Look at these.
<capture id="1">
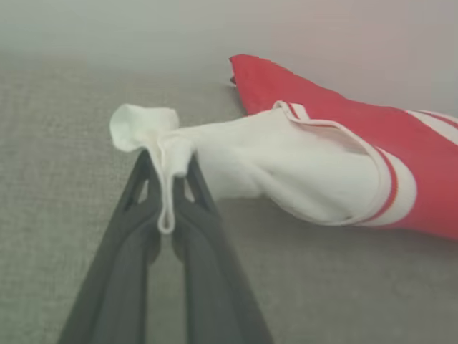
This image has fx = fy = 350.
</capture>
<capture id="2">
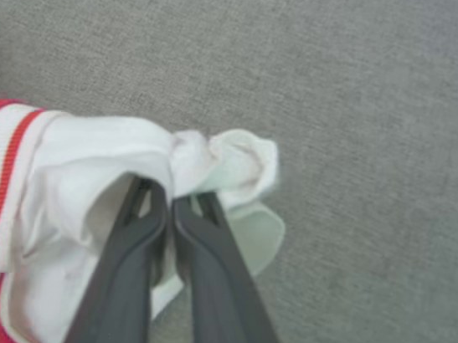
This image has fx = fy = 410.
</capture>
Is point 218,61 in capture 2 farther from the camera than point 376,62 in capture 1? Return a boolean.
false
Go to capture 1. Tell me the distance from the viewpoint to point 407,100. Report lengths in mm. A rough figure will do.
489 mm
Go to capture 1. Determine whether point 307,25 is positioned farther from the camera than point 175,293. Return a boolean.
true
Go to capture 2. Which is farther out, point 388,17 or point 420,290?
point 388,17
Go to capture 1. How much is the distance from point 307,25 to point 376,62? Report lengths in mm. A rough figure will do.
106 mm
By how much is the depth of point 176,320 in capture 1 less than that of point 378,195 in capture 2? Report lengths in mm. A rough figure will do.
39 mm
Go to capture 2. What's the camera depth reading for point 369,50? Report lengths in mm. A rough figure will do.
201 mm
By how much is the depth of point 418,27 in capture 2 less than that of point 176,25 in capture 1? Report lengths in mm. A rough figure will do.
178 mm
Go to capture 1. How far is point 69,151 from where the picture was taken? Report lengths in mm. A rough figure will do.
185 mm
